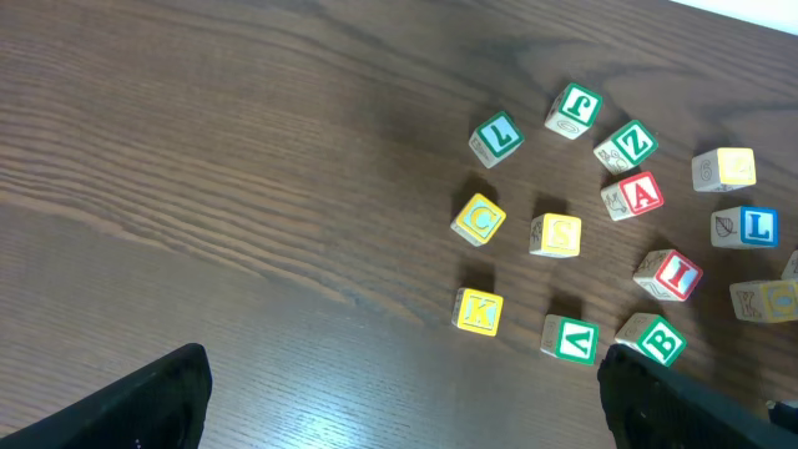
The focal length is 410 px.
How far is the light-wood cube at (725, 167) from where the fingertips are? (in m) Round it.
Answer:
0.36
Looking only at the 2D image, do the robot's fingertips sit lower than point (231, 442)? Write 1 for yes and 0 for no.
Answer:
0
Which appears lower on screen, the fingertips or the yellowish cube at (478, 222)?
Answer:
the fingertips
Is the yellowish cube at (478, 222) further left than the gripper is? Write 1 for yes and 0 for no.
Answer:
0
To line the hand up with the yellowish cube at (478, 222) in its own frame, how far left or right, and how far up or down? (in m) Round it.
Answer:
right 0.06 and down 0.06
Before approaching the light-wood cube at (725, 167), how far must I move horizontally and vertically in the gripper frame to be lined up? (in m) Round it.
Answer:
right 0.26 and down 0.03
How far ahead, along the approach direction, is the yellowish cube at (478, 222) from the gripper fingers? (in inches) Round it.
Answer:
8
